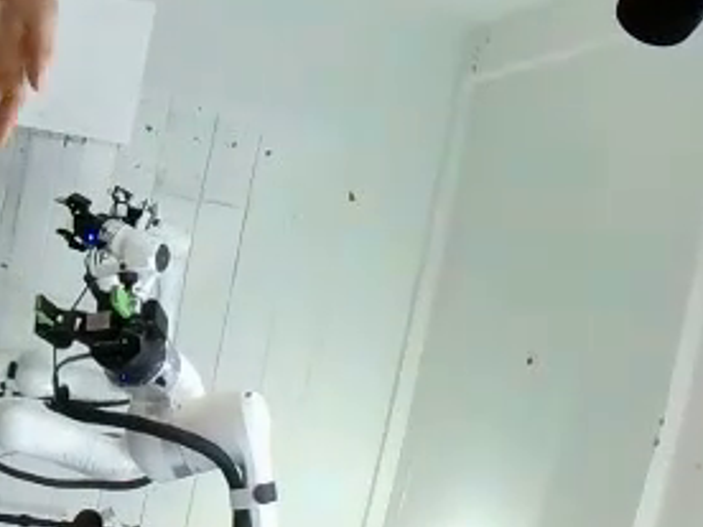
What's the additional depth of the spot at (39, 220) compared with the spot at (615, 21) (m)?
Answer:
roughly 0.58 m
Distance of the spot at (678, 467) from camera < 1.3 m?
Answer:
no
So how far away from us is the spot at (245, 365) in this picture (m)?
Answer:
roughly 3.47 m
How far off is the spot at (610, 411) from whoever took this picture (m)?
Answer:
roughly 2.32 m
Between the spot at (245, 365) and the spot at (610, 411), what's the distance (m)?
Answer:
roughly 1.57 m
